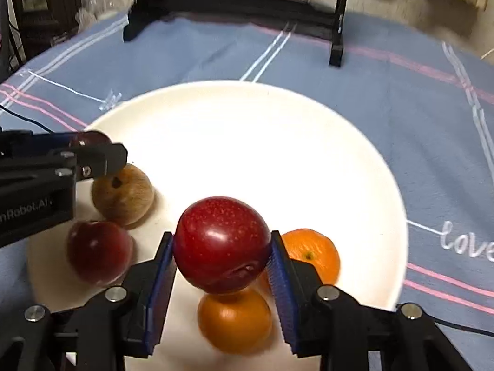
I need the width of the red apple at (220, 240). Use metres. Digits only.
Answer:
0.037
Which of the brown fruit at (122, 196) and the white plate is at the greater distance from the camera?
Answer:
white plate
Give the 3D distance separating the red apple at (220, 240) and the brown fruit at (122, 196). Use metres. Digits only.
Answer:
0.101
If I'm looking through this camera, how far away is the red apple at (220, 240)? Use metres. Digits only.
Answer:
0.098
